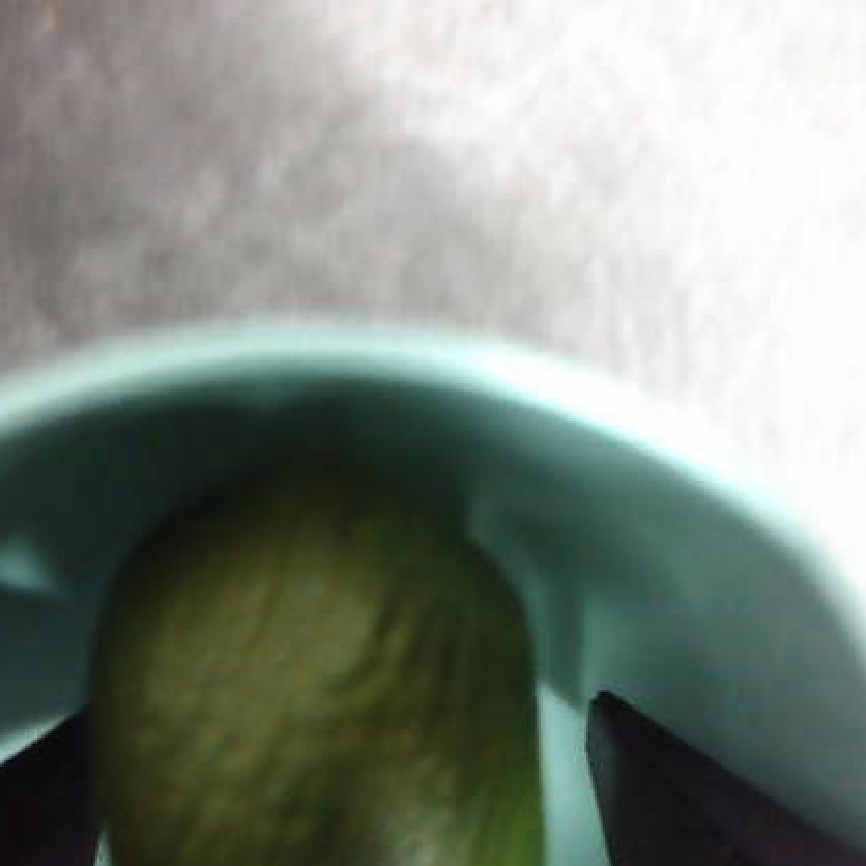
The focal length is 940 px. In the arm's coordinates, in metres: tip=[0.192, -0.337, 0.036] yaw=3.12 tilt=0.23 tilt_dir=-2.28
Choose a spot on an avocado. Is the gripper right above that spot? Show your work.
Avocado: at (320, 726)
Where the gripper would land: (363, 723)
Gap right in the picture ≈ -0.009 m
Gap up in the picture ≈ 0.015 m
Picture right, in the arm's axes = (cos(yaw), sin(yaw)) = (cos(3.12), sin(3.12)) = (-1.000, 0.022)
Picture up, in the arm's axes = (-sin(yaw), cos(yaw)) = (-0.022, -1.000)
Move = gap right * picture right + gap up * picture up = -0.009 * (-1.000, 0.022) + 0.015 * (-0.022, -1.000) = (0.009, -0.015) m
Target = tip + move = (0.192, -0.337) + (0.009, -0.015) = (0.201, -0.352) m
Distance to move = sqrt(0.009^2 + (-0.015)^2) = 0.017 m
Lined up (within 0.02 m)? 0.017 < 0.02, so yes
